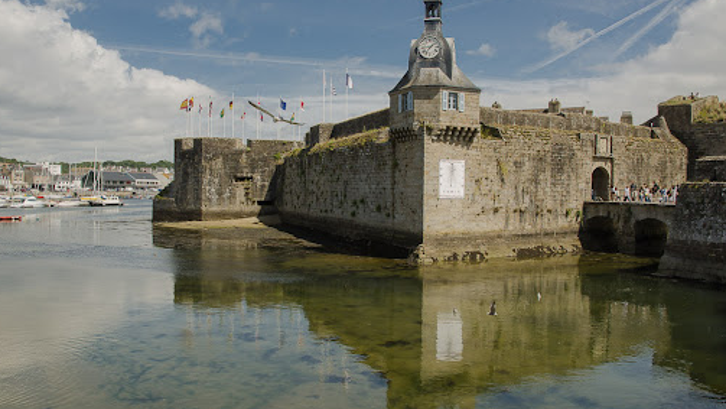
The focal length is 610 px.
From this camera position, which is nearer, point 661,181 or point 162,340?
point 162,340

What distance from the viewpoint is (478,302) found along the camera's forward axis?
17480mm

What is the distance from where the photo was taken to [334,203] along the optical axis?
108 ft

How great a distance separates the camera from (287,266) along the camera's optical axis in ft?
79.0

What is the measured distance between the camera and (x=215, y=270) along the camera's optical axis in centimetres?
2317

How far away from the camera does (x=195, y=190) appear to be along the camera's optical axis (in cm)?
4117

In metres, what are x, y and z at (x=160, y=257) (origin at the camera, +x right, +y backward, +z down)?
(-8.93, -26.73, 2.36)

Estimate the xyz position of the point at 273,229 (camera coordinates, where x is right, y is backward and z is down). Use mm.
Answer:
(-5730, -38719, 1568)

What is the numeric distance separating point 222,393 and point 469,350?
5342mm

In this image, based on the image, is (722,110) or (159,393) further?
(722,110)

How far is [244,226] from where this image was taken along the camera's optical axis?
1541 inches

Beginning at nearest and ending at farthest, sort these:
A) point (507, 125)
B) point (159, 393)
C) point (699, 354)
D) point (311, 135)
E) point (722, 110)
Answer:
1. point (159, 393)
2. point (699, 354)
3. point (507, 125)
4. point (722, 110)
5. point (311, 135)

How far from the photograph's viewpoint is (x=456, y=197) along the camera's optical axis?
24.8 meters

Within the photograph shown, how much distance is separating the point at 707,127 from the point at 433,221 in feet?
58.3

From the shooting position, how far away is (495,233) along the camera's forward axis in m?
26.0

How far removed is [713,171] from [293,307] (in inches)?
646

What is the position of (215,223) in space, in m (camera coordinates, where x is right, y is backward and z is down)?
(-9.83, -40.38, 1.25)

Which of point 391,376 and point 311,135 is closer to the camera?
point 391,376

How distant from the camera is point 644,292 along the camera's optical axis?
1892 cm

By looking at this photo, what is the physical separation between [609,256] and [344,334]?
55.9 feet

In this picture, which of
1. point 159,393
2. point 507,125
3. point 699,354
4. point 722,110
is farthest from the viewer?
point 722,110

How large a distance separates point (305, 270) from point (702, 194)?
46.7ft

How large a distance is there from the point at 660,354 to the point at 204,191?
1303 inches
